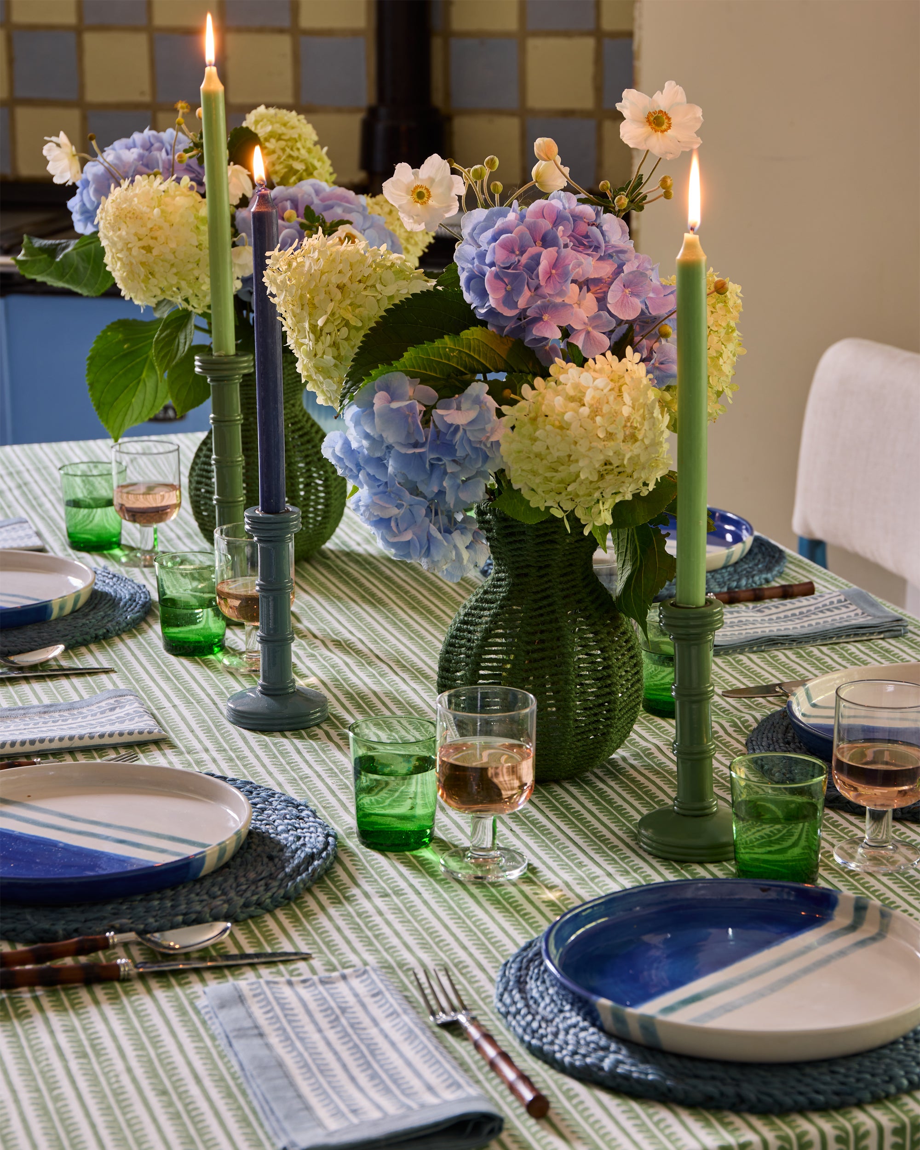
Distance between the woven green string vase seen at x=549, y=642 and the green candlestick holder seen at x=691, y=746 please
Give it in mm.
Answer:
144 millimetres or so.
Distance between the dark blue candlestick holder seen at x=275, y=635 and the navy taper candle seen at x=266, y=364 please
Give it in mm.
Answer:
204 millimetres or so.
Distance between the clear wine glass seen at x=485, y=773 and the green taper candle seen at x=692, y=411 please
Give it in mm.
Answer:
267 millimetres or so.
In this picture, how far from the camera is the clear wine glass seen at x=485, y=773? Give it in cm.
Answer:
Roughly 145.6 centimetres.
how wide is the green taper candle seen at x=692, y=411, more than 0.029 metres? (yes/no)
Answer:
no
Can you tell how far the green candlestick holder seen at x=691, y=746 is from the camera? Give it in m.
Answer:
1.512 metres from the camera.
